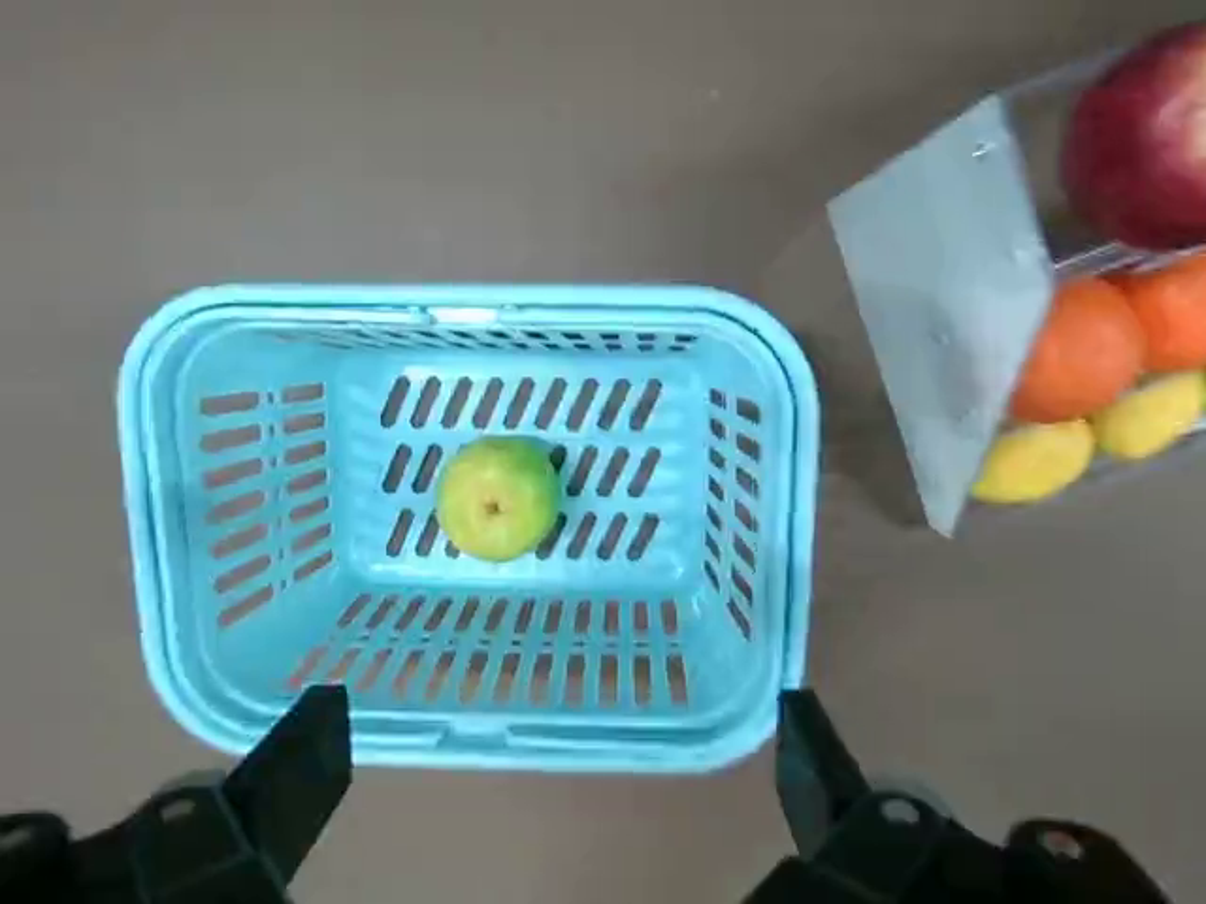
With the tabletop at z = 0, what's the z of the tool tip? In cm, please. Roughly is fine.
The tips are 36 cm up.
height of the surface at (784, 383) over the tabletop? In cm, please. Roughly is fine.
Its height is 17 cm.
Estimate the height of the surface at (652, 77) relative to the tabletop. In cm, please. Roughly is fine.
It's 0 cm up.
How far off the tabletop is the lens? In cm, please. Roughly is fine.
The camera is at 50 cm.
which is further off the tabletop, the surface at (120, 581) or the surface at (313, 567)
The surface at (313, 567) is higher.
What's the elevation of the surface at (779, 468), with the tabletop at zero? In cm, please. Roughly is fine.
It's 17 cm up.
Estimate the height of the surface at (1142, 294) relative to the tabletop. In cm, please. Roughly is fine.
Its height is 14 cm.
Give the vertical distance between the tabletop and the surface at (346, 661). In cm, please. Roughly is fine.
It's 11 cm up.
